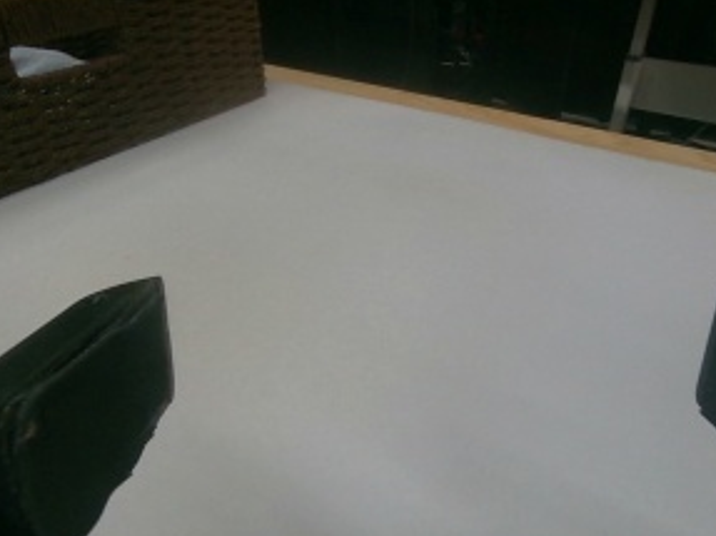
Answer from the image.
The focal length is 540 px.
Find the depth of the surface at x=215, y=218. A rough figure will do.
35 centimeters
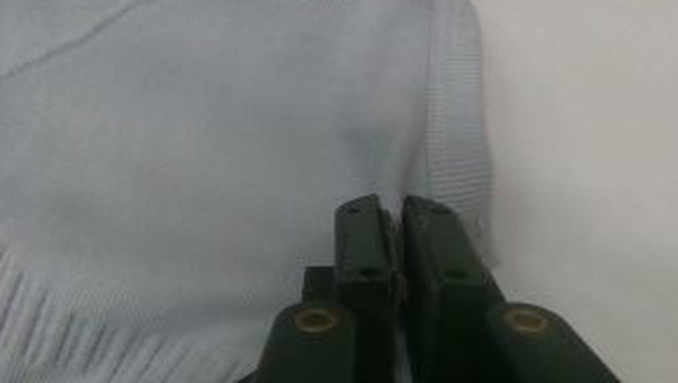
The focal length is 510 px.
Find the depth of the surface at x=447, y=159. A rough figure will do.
13 centimeters
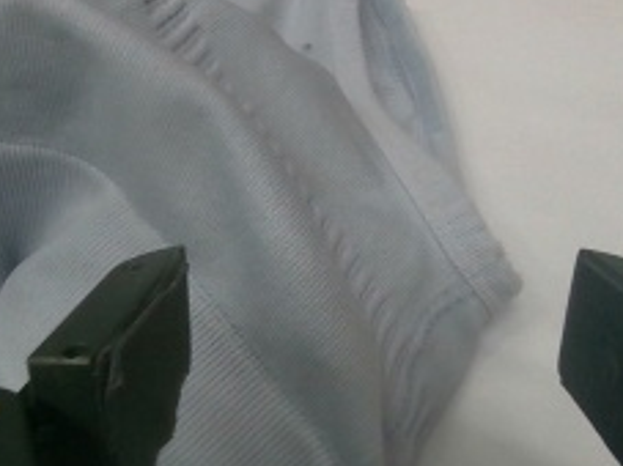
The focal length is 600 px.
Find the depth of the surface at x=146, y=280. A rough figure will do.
9 centimeters
